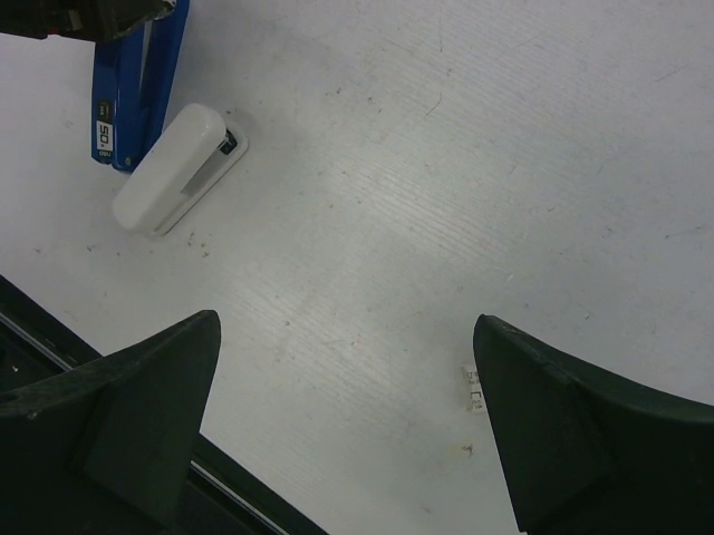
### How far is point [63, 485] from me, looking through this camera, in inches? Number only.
2.7

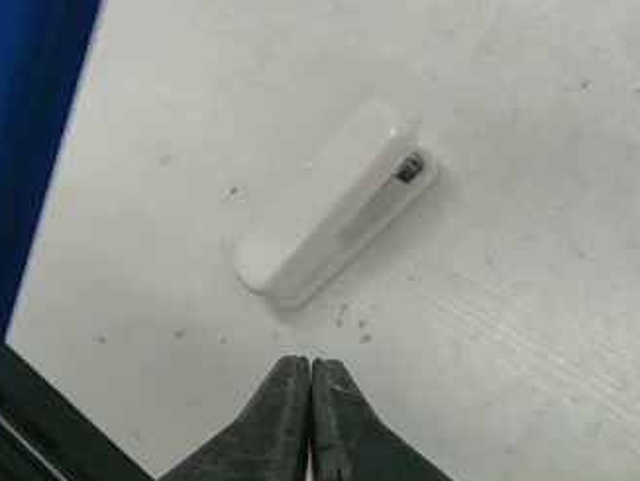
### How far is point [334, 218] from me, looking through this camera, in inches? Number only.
13.4

